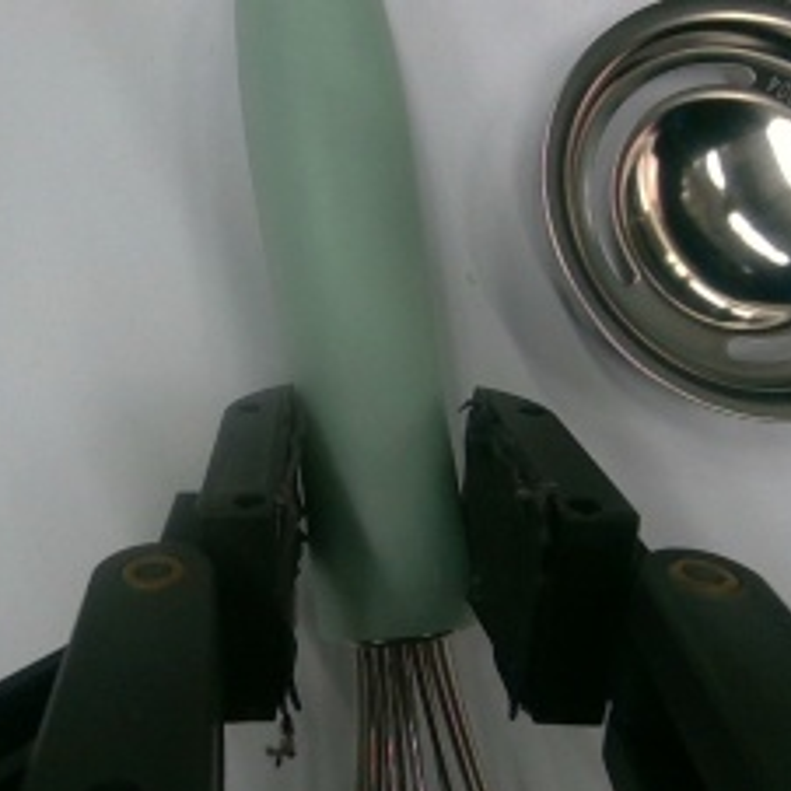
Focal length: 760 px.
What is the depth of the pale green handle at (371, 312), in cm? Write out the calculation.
Real size ~ 1.9 cm
Opposite edges: (285, 325), (433, 303)
Size in the image = sqrt((433 - 285)**2 + (325 - 303)**2) = 150 px
Depth = focal length * real size / size in the image = 760 * 1.9 / 150 = 9.6 cm
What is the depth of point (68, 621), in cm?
12.0
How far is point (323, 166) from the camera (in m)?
0.093
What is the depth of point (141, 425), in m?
0.123
